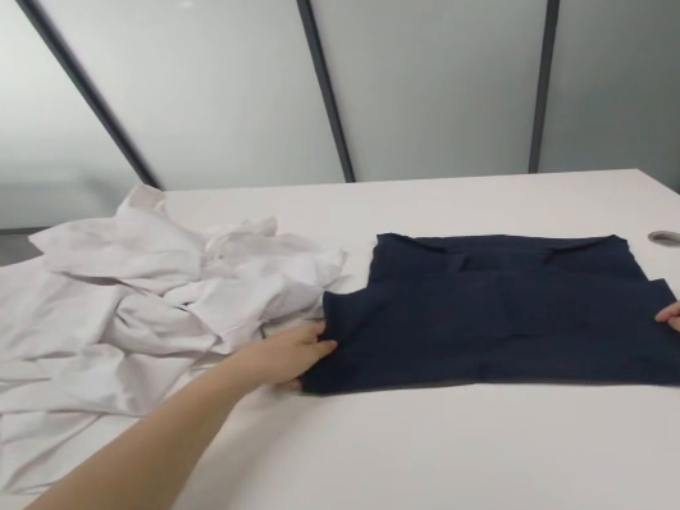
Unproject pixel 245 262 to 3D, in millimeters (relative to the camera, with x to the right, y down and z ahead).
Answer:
(-115, 13, 588)

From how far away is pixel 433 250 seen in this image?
646mm

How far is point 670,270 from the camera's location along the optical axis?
493mm

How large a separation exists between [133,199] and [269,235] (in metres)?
0.17

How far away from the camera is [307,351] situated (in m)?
0.43

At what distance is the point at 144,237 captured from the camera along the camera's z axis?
0.59m

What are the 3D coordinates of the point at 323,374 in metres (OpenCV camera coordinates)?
(-0.012, 0.175, 0.468)

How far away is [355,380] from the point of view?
1.468 ft

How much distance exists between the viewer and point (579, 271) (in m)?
0.52

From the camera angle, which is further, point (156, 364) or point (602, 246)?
point (602, 246)

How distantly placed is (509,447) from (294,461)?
187mm

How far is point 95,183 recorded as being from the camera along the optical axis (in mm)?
2462

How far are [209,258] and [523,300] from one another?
1.329 feet

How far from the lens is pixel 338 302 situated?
22.28 inches

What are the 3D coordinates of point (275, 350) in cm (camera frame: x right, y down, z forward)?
(-5.4, 11.8, 40.9)

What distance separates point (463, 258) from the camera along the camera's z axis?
60.5 centimetres

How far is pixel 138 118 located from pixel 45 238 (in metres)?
1.99

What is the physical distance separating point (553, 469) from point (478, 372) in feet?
0.43

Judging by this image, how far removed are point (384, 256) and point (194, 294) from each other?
28.4 cm
